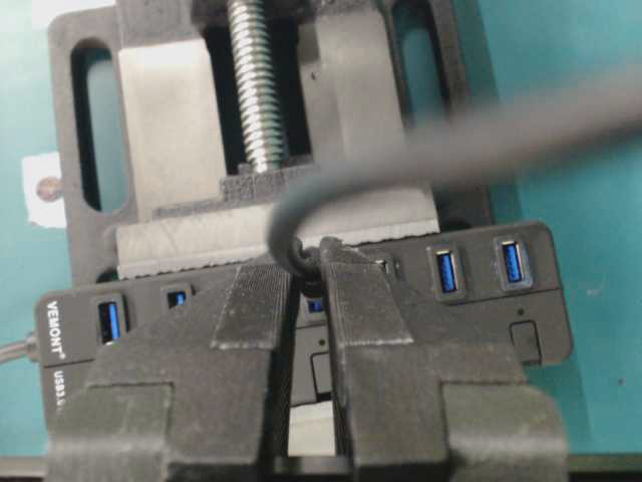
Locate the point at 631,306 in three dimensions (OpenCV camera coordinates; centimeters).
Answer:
(12.4, 2.3, 25.7)

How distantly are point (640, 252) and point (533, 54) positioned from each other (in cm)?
9.1

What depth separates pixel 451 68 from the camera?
259mm

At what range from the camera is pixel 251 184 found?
21.1cm

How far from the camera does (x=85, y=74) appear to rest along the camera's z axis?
26.8 centimetres

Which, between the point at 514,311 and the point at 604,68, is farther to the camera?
the point at 604,68

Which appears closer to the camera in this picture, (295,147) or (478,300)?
(478,300)

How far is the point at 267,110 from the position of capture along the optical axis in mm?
220

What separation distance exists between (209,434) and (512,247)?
0.478 feet

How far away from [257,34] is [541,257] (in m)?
0.120

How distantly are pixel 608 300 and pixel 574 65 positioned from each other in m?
0.097

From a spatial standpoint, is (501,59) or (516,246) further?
(501,59)

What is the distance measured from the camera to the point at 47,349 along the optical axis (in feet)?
0.649

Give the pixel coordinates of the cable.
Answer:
(401, 161)

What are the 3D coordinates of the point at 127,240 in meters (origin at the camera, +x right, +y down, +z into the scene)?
(-0.059, -0.002, 0.204)

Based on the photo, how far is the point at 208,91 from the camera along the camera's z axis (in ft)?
0.769

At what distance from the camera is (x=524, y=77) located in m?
0.268

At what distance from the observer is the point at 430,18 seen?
0.267 meters
